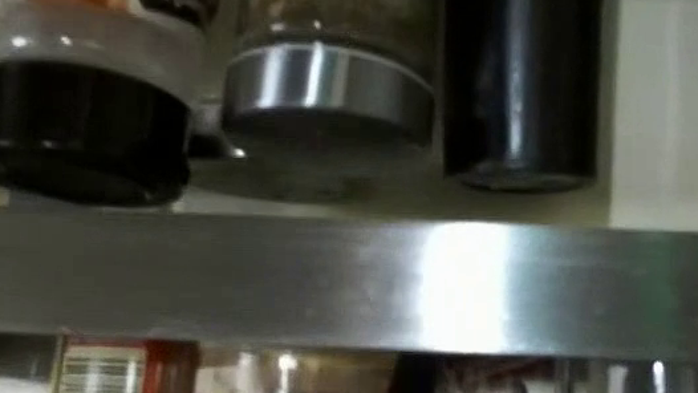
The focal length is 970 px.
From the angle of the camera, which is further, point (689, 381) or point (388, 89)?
point (388, 89)

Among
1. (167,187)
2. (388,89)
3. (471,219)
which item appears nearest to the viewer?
(388,89)

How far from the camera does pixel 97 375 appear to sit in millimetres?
220

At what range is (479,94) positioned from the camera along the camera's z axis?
224 mm

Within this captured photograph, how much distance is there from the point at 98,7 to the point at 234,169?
1.94 inches

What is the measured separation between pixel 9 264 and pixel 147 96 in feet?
0.148

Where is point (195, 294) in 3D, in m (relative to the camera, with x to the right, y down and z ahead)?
(-0.028, 0.018, 0.187)

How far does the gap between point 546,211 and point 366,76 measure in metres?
0.085

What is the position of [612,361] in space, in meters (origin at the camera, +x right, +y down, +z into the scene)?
(0.048, 0.030, 0.171)

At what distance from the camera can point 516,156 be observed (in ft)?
0.720

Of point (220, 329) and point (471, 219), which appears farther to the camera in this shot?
point (471, 219)

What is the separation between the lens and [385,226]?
18.3cm

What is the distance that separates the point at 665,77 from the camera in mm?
270

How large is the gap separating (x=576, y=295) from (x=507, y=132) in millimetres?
59

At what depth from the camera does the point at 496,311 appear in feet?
0.572

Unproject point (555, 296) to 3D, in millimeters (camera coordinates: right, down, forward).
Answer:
(37, 18, 173)

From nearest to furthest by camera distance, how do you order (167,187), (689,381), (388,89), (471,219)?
(689,381) → (388,89) → (167,187) → (471,219)

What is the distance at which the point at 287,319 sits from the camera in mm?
182

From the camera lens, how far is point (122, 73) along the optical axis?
0.213 meters

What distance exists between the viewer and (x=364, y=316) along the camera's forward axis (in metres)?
0.179

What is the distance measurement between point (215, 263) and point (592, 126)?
0.313ft
